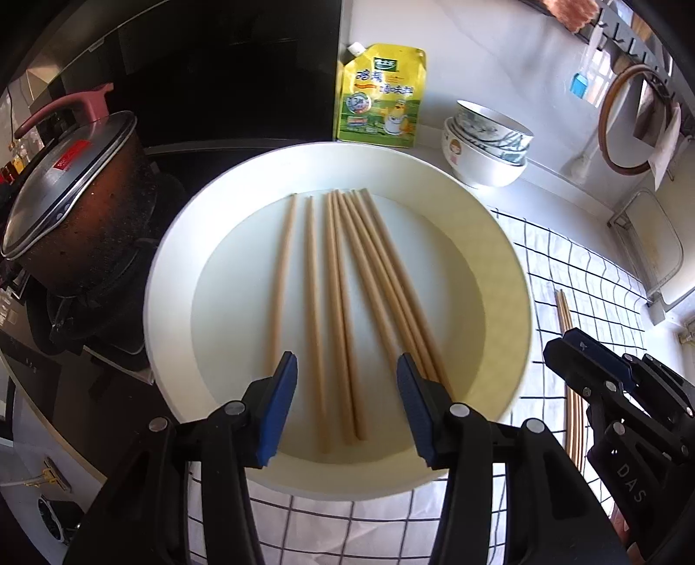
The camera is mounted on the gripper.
I want to know how far the smooth cream basin located at x=499, y=243 is from the spot at x=431, y=148.
Approx. 28.0 centimetres.
Give the depth of the smooth cream basin located at x=499, y=243 relative to the camera.
Approx. 20.3 centimetres.
Tell me the distance from the viewpoint to the spot at x=300, y=72.
Approx. 25.6 centimetres.
The spot at x=372, y=263 — depth?
Approx. 23.3 centimetres.
Find out if the spot at x=431, y=148 is farther than 80 centimetres from the camera
Write 1 for yes and 0 for no.
0
The spot at x=314, y=518 — depth?
Approx. 14.7 centimetres.
